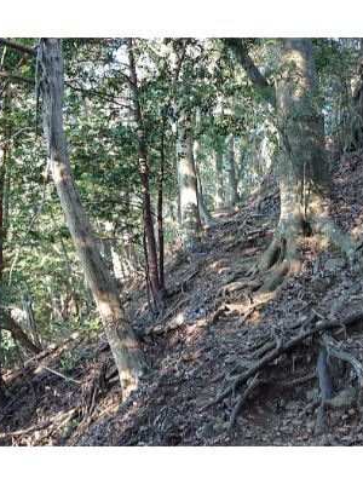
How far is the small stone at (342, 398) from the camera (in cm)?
359.2
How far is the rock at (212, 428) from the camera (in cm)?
393.2
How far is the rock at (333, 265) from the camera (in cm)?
554.3
